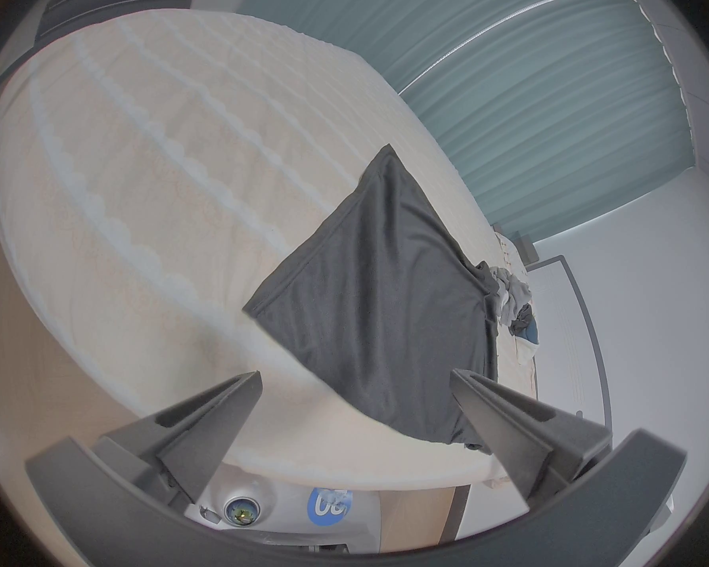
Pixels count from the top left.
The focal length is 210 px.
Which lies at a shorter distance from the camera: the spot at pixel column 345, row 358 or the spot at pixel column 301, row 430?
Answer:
It looks like the spot at pixel column 301, row 430 is nearer.
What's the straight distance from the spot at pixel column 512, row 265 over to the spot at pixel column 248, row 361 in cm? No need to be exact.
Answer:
About 146cm.
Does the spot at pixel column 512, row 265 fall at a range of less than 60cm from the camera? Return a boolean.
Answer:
false
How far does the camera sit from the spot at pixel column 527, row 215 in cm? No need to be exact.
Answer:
I'd estimate 139cm.
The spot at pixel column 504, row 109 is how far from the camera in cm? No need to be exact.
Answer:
It's 89cm away.
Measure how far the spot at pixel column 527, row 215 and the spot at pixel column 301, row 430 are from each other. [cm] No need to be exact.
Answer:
I get 210cm.
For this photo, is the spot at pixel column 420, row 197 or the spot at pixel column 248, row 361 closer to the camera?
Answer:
Looks like the spot at pixel column 248, row 361.
